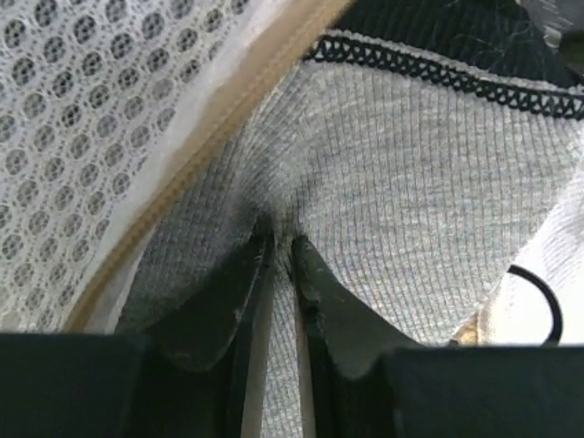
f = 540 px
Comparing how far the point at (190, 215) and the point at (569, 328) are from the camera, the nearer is the point at (190, 215).
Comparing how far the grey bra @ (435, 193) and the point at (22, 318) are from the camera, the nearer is the point at (22, 318).
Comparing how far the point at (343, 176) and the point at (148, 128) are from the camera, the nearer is the point at (148, 128).
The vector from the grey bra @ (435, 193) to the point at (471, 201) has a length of 9 millimeters.
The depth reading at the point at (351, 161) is 123 millimeters.
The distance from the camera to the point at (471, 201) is 125 millimeters.
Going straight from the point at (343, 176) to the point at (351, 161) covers 4 millimeters.
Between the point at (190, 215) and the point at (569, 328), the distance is 219 millimeters.
